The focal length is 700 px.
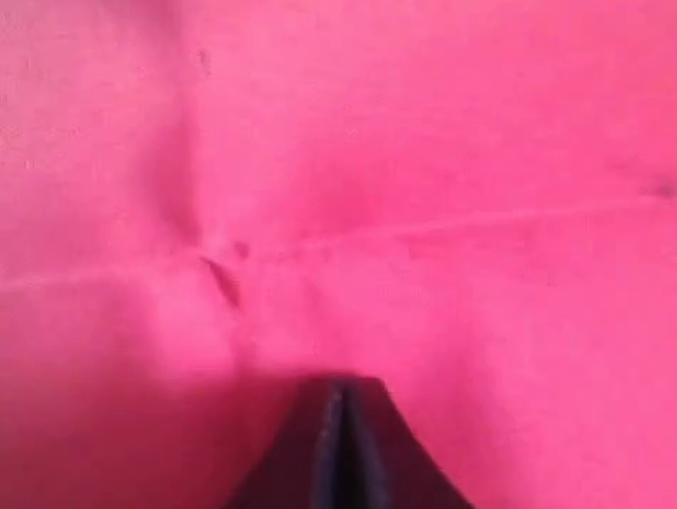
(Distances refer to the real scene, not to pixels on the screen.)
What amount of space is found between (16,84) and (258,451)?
0.071 meters

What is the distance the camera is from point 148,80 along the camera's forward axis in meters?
0.115

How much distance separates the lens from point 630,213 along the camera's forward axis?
11.9 centimetres

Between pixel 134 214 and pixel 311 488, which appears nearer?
pixel 311 488

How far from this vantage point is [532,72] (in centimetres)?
11.8

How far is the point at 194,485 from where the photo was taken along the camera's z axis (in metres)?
0.117

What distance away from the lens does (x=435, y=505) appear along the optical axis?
8.0 centimetres

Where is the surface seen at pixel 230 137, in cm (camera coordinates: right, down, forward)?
(-1.8, -1.9, 11.5)

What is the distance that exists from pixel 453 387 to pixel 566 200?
0.120ft

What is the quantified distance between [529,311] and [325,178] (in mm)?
41

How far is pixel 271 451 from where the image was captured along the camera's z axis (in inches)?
3.64

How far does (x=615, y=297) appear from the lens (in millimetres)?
119

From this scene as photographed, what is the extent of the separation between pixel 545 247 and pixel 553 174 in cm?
1.2

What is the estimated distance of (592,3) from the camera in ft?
0.386

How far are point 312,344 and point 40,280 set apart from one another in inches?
1.80

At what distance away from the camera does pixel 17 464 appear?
116mm

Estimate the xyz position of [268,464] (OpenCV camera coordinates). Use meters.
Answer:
(-0.009, 0.026, 0.089)

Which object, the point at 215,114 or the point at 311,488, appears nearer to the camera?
the point at 311,488

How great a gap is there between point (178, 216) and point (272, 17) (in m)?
0.036

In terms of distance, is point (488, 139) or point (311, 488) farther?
point (488, 139)

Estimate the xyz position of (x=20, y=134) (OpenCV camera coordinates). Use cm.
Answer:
(-5.1, -1.9, 11.4)
